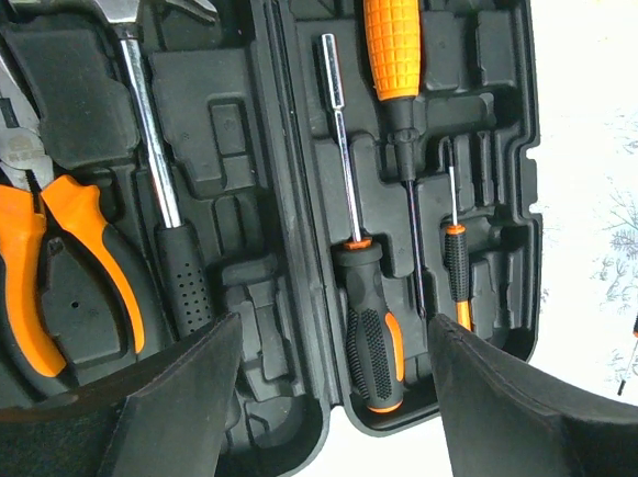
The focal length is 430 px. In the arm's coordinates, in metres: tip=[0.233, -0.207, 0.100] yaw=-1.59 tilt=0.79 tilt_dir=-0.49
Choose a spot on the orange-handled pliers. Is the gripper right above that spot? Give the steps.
Orange-handled pliers: at (18, 216)
Spot straight below the gripper: (278, 284)
Offset right in the image: about -0.102 m
Offset up in the image: about 0.035 m
Image right, in the arm's axes = (cos(yaw), sin(yaw)) = (cos(-1.59), sin(-1.59)) = (-0.019, -1.000)
Image up, in the arm's axes = (-sin(yaw), cos(yaw)) = (1.000, -0.019)
Move = offset right * image right + offset up * image up = -0.102 * (-0.019, -1.000) + 0.035 * (1.000, -0.019) = (0.037, 0.101) m
New position = tip + move = (0.233, -0.207) + (0.037, 0.101) = (0.270, -0.106) m
Distance to move = sqrt(0.037^2 + 0.101^2) = 0.108 m
Lined up (within 0.02 m)? 0.108 >= 0.02, so no
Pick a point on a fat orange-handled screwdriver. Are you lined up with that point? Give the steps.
Fat orange-handled screwdriver: at (375, 337)
Spot straight below the gripper: (278, 284)
Offset right in the image: about 0.049 m
Offset up in the image: about -0.031 m
Image right, in the arm's axes = (cos(yaw), sin(yaw)) = (cos(-1.59), sin(-1.59)) = (-0.019, -1.000)
Image up, in the arm's axes = (-sin(yaw), cos(yaw)) = (1.000, -0.019)
Move = offset right * image right + offset up * image up = 0.049 * (-0.019, -1.000) + (-0.031) * (1.000, -0.019) = (-0.032, -0.048) m
New position = tip + move = (0.233, -0.207) + (-0.032, -0.048) = (0.201, -0.255) m
Distance to move = sqrt((-0.032)^2 + (-0.048)^2) = 0.058 m
Lined up (within 0.02 m)? 0.058 >= 0.02, so no
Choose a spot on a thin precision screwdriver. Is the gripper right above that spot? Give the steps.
Thin precision screwdriver: at (455, 241)
Spot straight below the gripper: (278, 284)
Offset right in the image: about 0.106 m
Offset up in the image: about 0.015 m
Image right, in the arm's axes = (cos(yaw), sin(yaw)) = (cos(-1.59), sin(-1.59)) = (-0.019, -1.000)
Image up, in the arm's axes = (-sin(yaw), cos(yaw)) = (1.000, -0.019)
Move = offset right * image right + offset up * image up = 0.106 * (-0.019, -1.000) + 0.015 * (1.000, -0.019) = (0.013, -0.106) m
New position = tip + move = (0.233, -0.207) + (0.013, -0.106) = (0.246, -0.313) m
Distance to move = sqrt(0.013^2 + (-0.106)^2) = 0.107 m
Lined up (within 0.02 m)? 0.107 >= 0.02, so no
